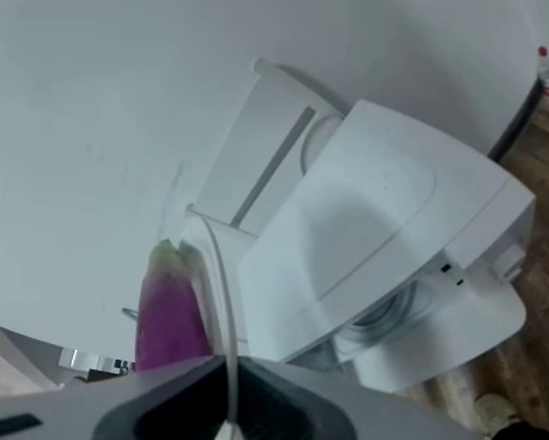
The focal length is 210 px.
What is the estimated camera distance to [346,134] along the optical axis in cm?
33.7

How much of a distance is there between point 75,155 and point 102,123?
10.5 cm

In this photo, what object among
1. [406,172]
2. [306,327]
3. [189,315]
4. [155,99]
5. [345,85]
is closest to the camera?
[189,315]

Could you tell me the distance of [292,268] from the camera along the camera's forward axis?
347 millimetres

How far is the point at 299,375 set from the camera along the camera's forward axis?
2.97 inches

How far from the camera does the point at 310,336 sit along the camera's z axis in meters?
0.265

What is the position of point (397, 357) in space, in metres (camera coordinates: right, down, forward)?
(0.257, 0.260, 0.355)

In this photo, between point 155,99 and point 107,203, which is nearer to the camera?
point 155,99

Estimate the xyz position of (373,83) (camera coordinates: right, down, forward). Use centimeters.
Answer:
(20.3, -26.9, 38.8)

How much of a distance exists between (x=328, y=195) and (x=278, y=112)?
0.174 m

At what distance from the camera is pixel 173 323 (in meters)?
0.107

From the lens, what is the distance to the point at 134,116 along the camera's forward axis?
0.336m

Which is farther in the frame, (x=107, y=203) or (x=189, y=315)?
(x=107, y=203)

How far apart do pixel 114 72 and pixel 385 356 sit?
0.752 metres

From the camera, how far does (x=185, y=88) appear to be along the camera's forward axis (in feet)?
1.103

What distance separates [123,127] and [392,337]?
0.667 meters

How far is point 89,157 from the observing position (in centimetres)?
34.8

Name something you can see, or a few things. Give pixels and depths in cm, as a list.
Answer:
- eggplant (165, 316): 10.9 cm
- microwave (387, 226): 23.4 cm
